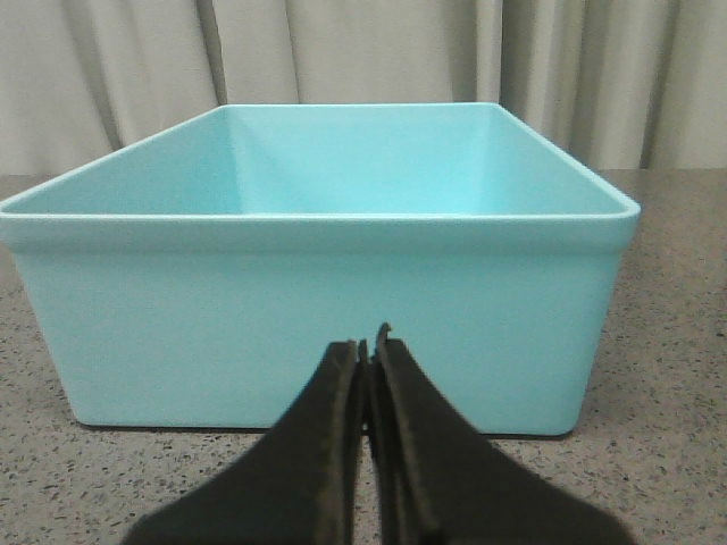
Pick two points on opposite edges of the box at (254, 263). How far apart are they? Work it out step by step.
True size ≈ 22.1 cm
Endpoints: (15, 258), (616, 271)
Size in the image = √((616 - 15)² + (271 - 258)²) = 601 px
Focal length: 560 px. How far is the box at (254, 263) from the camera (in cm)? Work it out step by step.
Distance = focal length × true size / size in the image = 560 × 22.1 / 601 = 20.6 cm
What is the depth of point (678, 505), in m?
0.202
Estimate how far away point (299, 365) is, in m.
0.223
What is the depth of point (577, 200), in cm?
25.2
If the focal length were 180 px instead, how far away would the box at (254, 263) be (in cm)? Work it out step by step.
Distance = focal length × true size / size in the image = 180 × 22.1 / 601 = 6.6 cm
